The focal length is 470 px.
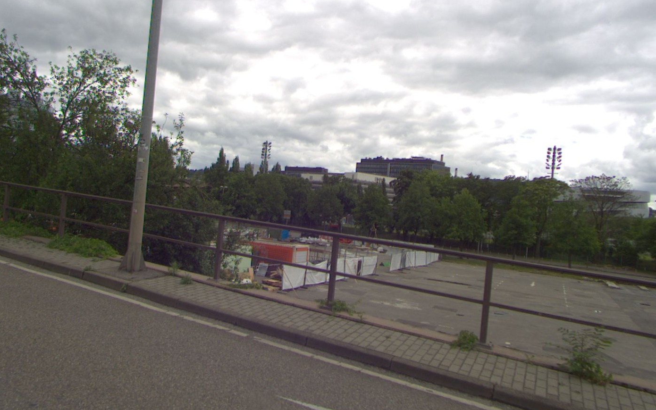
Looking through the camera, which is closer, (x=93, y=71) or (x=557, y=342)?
(x=93, y=71)

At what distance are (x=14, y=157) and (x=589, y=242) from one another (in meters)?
72.4

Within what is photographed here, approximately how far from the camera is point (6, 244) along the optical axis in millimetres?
8633

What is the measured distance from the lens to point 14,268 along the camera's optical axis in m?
7.26

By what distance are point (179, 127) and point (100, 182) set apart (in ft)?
10.5

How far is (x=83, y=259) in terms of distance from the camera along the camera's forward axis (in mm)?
7992

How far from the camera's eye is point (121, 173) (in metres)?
9.66

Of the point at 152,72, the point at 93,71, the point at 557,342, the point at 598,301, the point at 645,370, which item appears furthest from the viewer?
the point at 598,301

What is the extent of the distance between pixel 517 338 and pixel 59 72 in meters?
24.7

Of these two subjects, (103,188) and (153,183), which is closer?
(153,183)

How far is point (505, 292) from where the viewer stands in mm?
44031

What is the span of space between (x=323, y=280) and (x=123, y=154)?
2881 centimetres

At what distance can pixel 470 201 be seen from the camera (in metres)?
78.2

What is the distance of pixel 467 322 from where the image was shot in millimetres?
28638

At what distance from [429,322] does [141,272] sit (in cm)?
2261

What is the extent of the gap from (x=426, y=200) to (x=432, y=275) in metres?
29.0

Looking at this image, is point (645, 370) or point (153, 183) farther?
point (645, 370)

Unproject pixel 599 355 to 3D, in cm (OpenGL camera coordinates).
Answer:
(1367, -732, -2422)

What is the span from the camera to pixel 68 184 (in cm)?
1042

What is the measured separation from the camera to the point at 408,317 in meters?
28.2

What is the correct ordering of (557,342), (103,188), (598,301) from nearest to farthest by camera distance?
(103,188), (557,342), (598,301)

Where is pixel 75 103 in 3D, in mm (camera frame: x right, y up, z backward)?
(-7564, 2927, -13583)

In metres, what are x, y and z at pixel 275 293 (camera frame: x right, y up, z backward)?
(-3.49, -5.73, -30.88)
